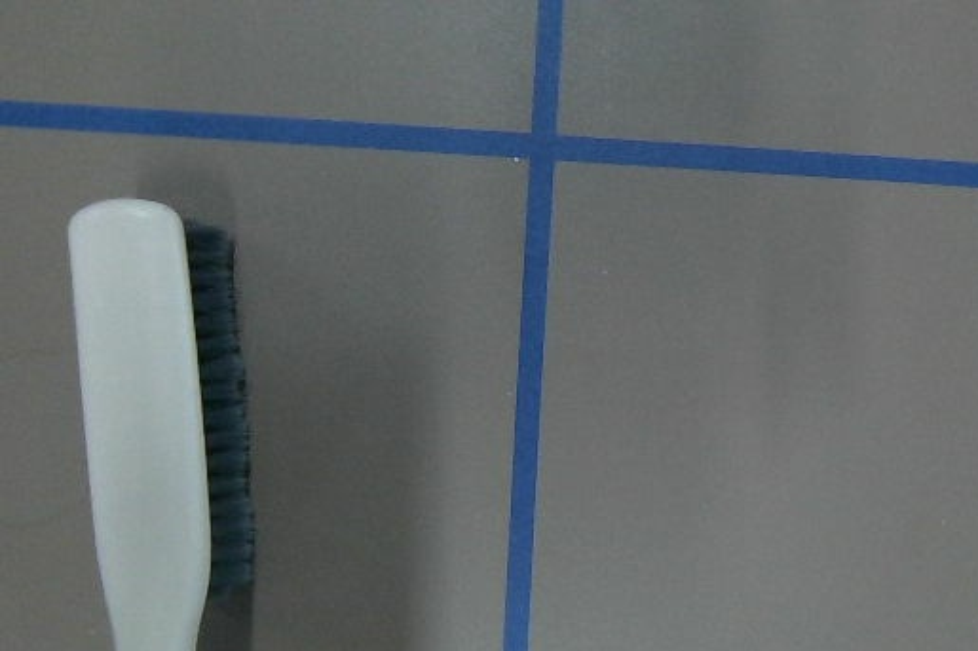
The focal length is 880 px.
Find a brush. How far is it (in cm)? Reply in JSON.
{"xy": [162, 369], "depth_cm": 30.0}
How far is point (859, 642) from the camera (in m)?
0.36
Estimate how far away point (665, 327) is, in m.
0.35
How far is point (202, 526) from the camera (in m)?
0.30
